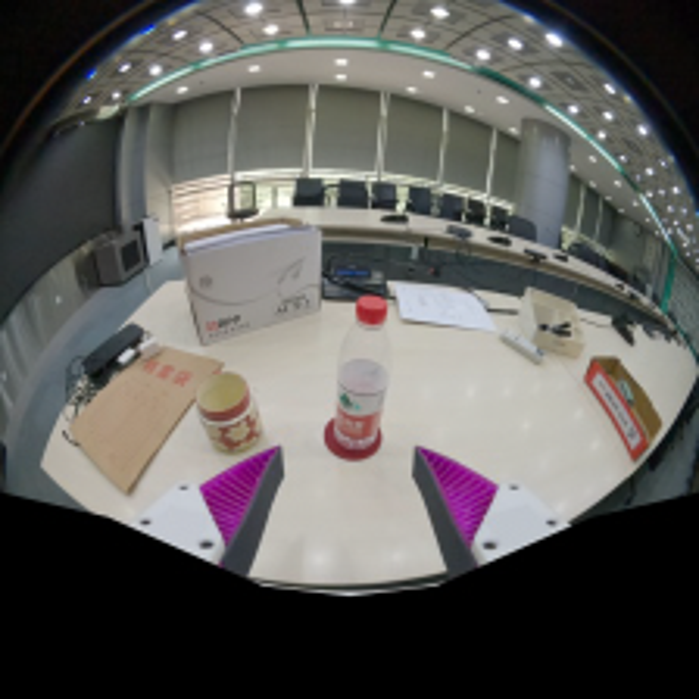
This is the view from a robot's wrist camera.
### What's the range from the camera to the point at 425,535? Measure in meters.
About 0.279 m.

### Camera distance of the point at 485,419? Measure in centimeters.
The point at 485,419 sits about 44.4 cm away.

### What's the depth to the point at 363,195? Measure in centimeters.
Approximately 389.3 cm.

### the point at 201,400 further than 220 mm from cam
yes

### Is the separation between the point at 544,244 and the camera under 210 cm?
no

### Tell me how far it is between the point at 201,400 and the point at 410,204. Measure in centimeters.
Roughly 472.8 cm in a straight line.

